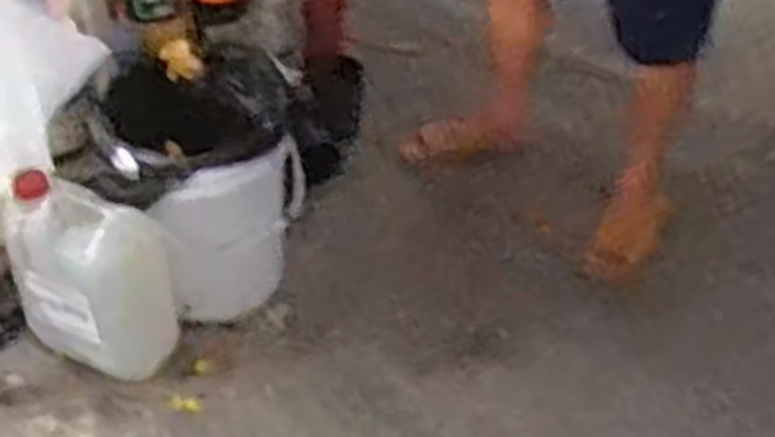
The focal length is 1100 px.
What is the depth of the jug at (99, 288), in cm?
168.1
